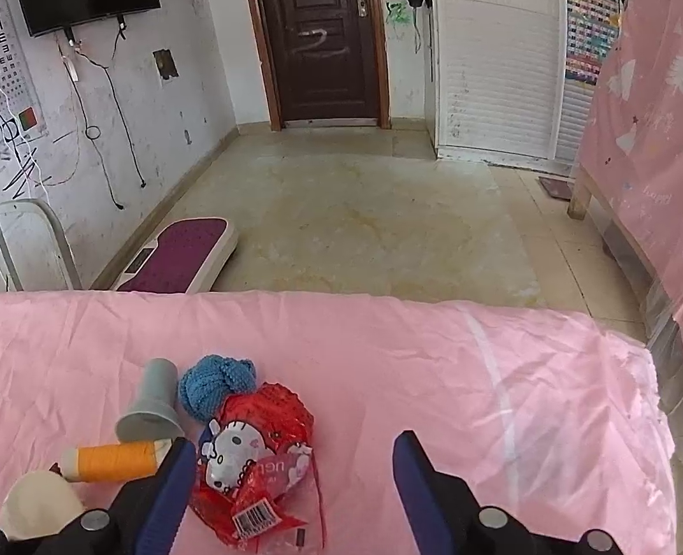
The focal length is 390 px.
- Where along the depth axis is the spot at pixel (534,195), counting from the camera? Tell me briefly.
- In camera coordinates, the spot at pixel (534,195) has a depth of 1.966 meters.
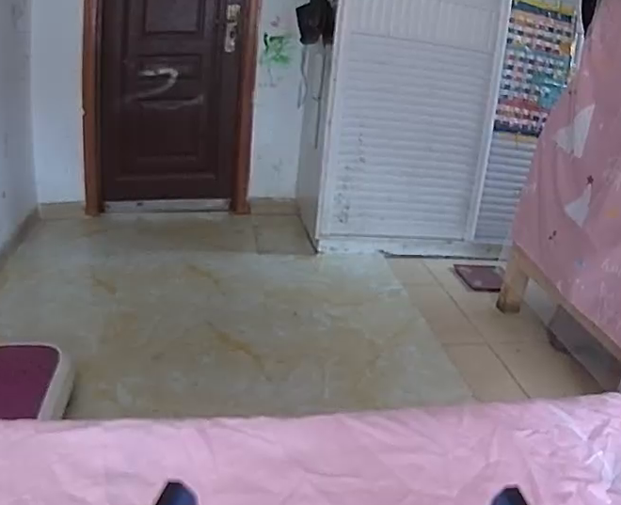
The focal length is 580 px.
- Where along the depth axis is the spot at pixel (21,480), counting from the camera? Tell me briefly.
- In camera coordinates, the spot at pixel (21,480) has a depth of 0.305 meters.
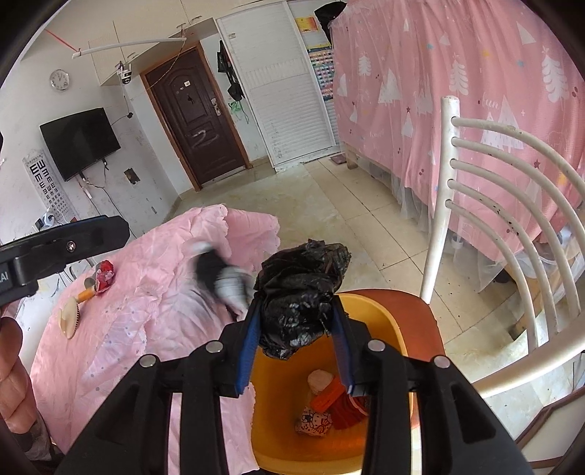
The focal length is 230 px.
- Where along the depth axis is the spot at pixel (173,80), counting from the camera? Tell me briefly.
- In camera coordinates, the spot at pixel (173,80) has a depth of 1.992 meters.
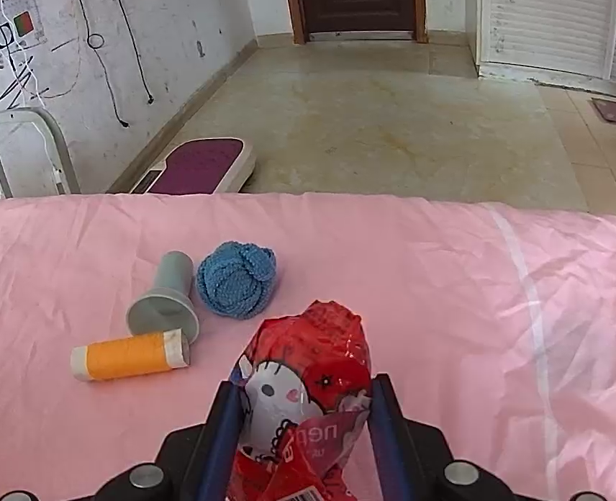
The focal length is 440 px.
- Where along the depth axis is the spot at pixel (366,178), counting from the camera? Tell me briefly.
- In camera coordinates, the spot at pixel (366,178) has a depth of 1.578 meters.
